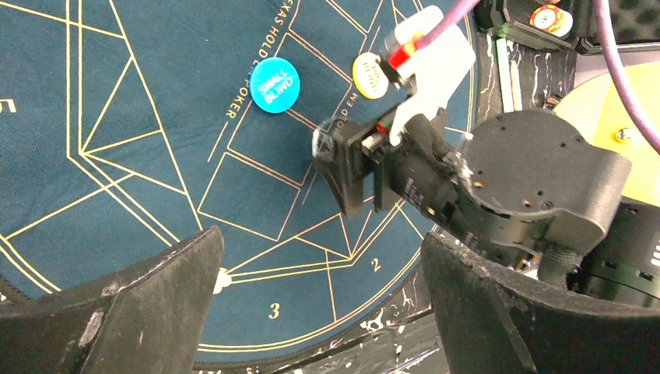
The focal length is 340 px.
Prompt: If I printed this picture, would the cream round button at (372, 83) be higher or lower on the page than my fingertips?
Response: higher

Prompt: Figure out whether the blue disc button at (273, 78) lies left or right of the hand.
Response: left

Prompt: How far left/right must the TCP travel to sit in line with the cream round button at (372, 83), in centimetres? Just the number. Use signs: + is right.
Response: 5.6

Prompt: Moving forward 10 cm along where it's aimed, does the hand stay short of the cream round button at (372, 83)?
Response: yes

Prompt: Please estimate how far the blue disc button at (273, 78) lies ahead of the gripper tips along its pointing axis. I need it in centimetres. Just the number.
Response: 19.8

